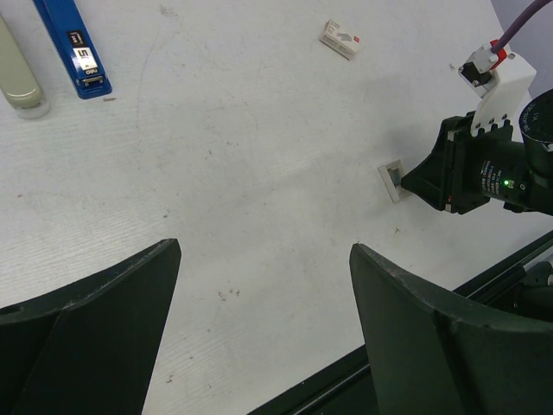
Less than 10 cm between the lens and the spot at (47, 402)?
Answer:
Yes
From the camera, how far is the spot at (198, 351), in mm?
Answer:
329 mm
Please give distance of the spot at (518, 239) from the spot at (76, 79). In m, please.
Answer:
0.64 m
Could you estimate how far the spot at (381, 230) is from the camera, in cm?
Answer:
44 cm
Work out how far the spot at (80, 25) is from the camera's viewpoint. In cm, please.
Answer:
30 cm
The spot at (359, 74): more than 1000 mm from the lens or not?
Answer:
No
